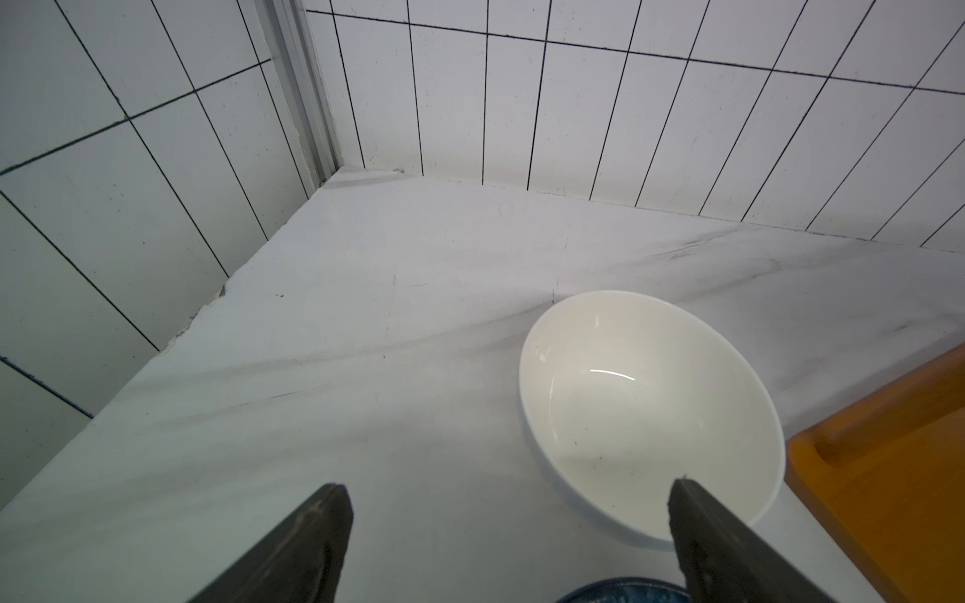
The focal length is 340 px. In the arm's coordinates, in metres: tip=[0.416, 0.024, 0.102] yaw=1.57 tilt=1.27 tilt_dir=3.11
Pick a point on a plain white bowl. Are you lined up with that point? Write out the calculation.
Plain white bowl: at (648, 405)
Where the gripper would land if lowered straight down: (482, 565)
Error right in the picture ≈ 0.096 m
Error up in the picture ≈ 0.072 m
Picture right, in the arm's axes = (cos(yaw), sin(yaw)) = (cos(1.57), sin(1.57)) = (0.001, 1.000)
Picture up, in the arm's axes = (-sin(yaw), cos(yaw)) = (-1.000, 0.001)
Move = error right × picture right + error up × picture up = 0.096 × (0.001, 1.000) + 0.072 × (-1.000, 0.001) = (-0.072, 0.096) m
New position = tip + move = (0.416, 0.024) + (-0.072, 0.096) = (0.344, 0.120) m
Length of the move = √((-0.072)² + 0.096²) = 0.120 m
Lined up (within 0.02 m)? 0.120 ≥ 0.02, so no
